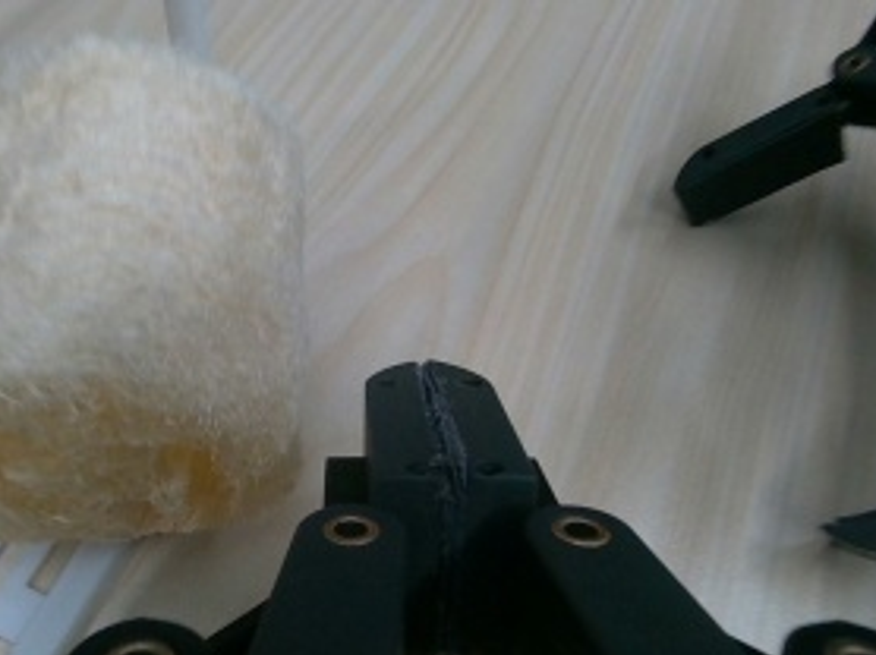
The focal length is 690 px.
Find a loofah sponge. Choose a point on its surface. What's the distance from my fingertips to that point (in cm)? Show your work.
Where the fingertips would meet: at (421, 423), depth ≈ 11.4 cm
Loofah sponge: at (86, 401), depth ≈ 9.0 cm
Forward = object depth - fingertip depth = 9.0 - 11.4 = -2.4 cm
Right of the fingertips ≈ -4.6 cm
Down from the fingertips ≈ -0.4 cm
Total distance = √(forward² + right² + down²) = √((-2.4)² + (-4.6)² + (-0.4)²) = 5.2 cm
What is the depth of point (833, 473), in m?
0.167
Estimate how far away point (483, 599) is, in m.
0.078
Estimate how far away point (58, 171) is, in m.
0.100
